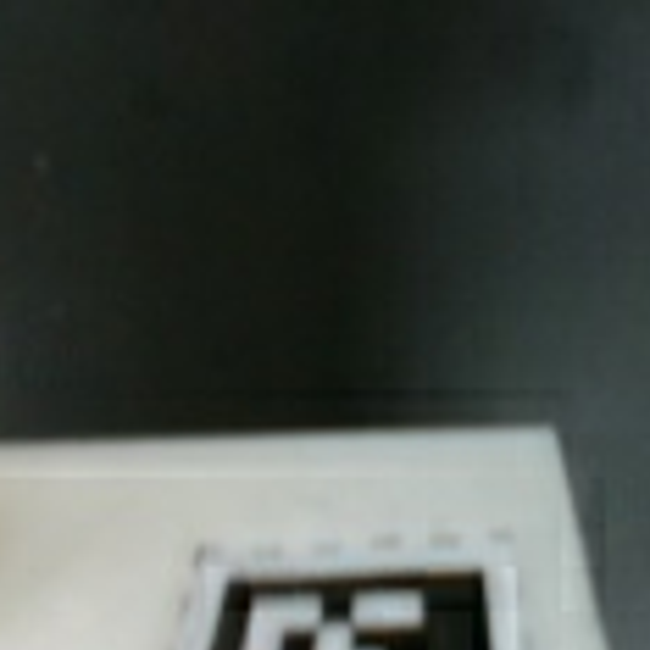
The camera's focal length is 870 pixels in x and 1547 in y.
### Give the depth of the surface at x=608, y=575 relative to the camera.
(a) 7 centimetres
(b) 13 centimetres
(c) 44 centimetres
(d) 24 centimetres
(b)

### Give the depth of the surface at x=152, y=97 relative to the camera.
(a) 27 centimetres
(b) 13 centimetres
(b)

### Give the depth of the surface at x=380, y=325 relative to the camera.
(a) 3 centimetres
(b) 8 centimetres
(c) 5 centimetres
(d) 13 centimetres
(d)

### Give the depth of the surface at x=647, y=141 relative to the camera.
(a) 6 centimetres
(b) 3 centimetres
(c) 12 centimetres
(c)

